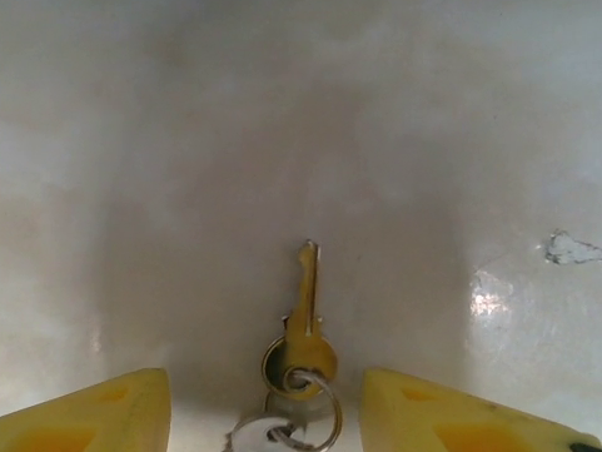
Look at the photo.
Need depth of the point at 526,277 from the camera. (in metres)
Approximately 0.089m.
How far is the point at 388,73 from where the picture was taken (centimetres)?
Approximately 8.0cm.
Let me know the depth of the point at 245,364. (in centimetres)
Approximately 9.5cm.
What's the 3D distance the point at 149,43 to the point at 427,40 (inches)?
Approximately 1.8in.
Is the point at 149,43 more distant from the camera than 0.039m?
Yep.
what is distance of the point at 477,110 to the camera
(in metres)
Approximately 0.081m.
